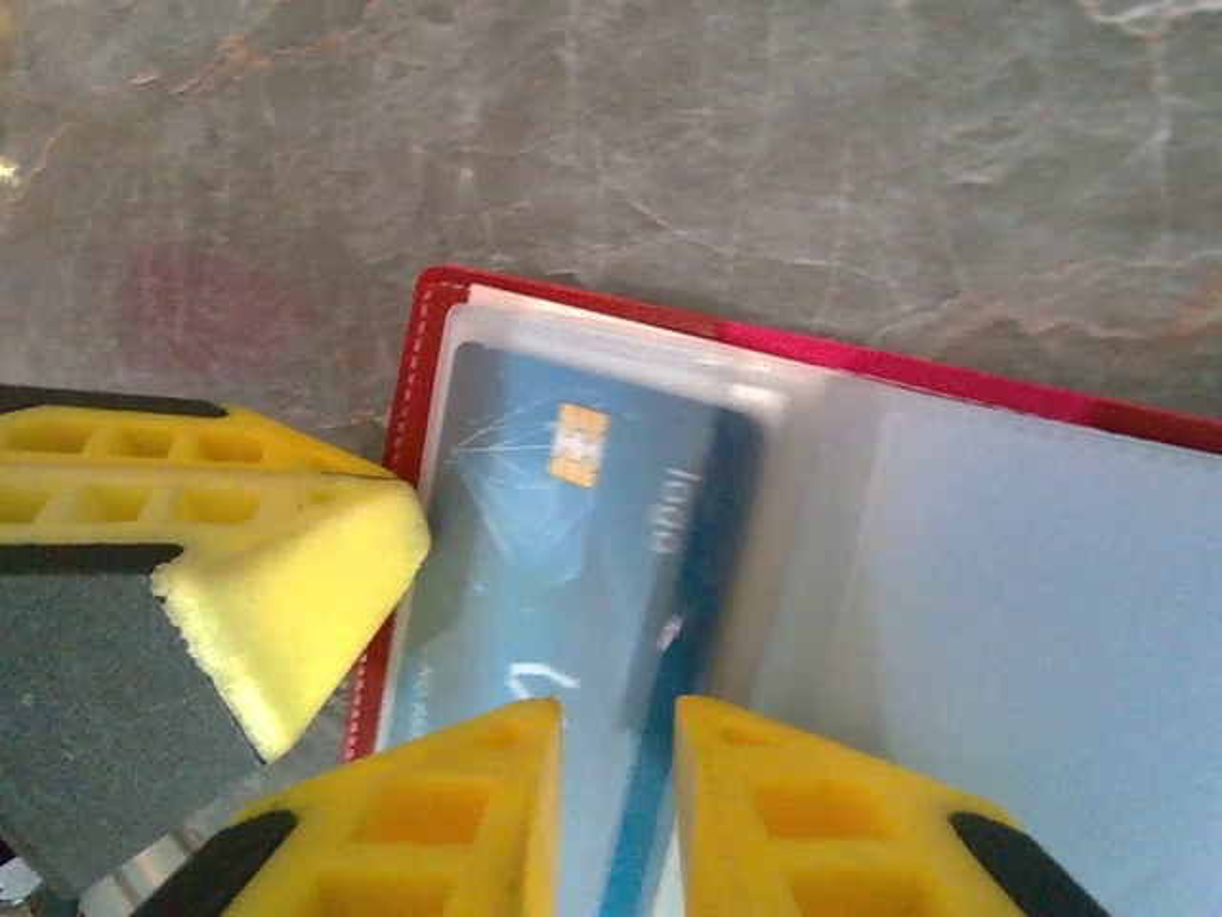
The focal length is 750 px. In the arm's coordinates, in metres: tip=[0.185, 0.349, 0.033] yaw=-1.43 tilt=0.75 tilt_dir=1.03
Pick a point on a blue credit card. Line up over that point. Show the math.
Blue credit card: at (592, 495)
Where the gripper would land: (658, 713)
Gap right in the picture ≈ -0.010 m
Gap up in the picture ≈ 0.029 m
Picture right, in the arm's axes = (cos(yaw), sin(yaw)) = (cos(-1.43), sin(-1.43)) = (0.140, -0.990)
Picture up, in the arm's axes = (-sin(yaw), cos(yaw)) = (0.990, 0.140)
Move = gap right × picture right + gap up × picture up = -0.010 × (0.140, -0.990) + 0.029 × (0.990, 0.140) = (0.027, 0.014) m
Target = tip + move = (0.185, 0.349) + (0.027, 0.014) = (0.212, 0.363) m
Distance to move = √(0.027² + 0.014²) = 0.030 m
Lined up before the move (within 0.02 m)? 0.030 ≥ 0.02, so no
